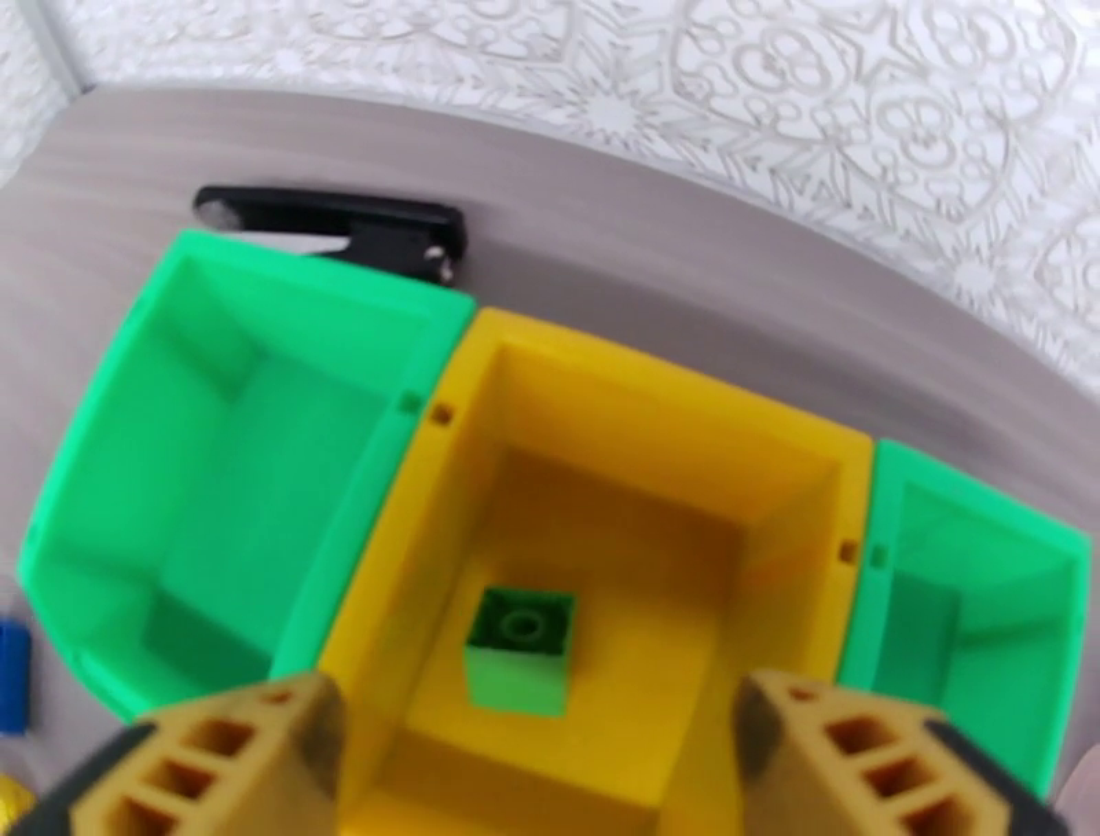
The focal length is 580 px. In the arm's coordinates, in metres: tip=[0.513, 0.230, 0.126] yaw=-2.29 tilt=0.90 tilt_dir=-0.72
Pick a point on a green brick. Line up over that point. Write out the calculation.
Green brick: pixel (517, 646)
Spot straight below the gripper: (551, 687)
Gap right in the picture ≈ -0.010 m
Gap up in the picture ≈ 0.013 m
Picture right, in the arm's axes = (cos(yaw), sin(yaw)) = (cos(-2.29), sin(-2.29)) = (-0.659, -0.752)
Picture up, in the arm's axes = (-sin(yaw), cos(yaw)) = (0.752, -0.659)
Move = gap right × picture right + gap up × picture up = -0.010 × (-0.659, -0.752) + 0.013 × (0.752, -0.659) = (0.016, -0.001) m
Target = tip + move = (0.513, 0.230) + (0.016, -0.001) = (0.529, 0.229) m
Length of the move = √(0.016² + (-0.001)²) = 0.016 m
Lined up before the move (within 0.02 m)? 0.016 < 0.02, so yes
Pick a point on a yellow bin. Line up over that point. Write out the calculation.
Yellow bin: pixel (660, 378)
Spot straight below the gripper: (551, 687)
Gap right in the picture ≈ 0.029 m
Gap up in the picture ≈ 0.080 m
Picture right, in the arm's axes = (cos(yaw), sin(yaw)) = (cos(-2.29), sin(-2.29)) = (-0.659, -0.752)
Picture up, in the arm's axes = (-sin(yaw), cos(yaw)) = (0.752, -0.659)
Move = gap right × picture right + gap up × picture up = 0.029 × (-0.659, -0.752) + 0.080 × (0.752, -0.659) = (0.041, -0.075) m
Target = tip + move = (0.513, 0.230) + (0.041, -0.075) = (0.554, 0.155) m
Length of the move = √(0.041² + (-0.075)²) = 0.085 m
Lined up before the move (within 0.02 m)? 0.085 ≥ 0.02, so no
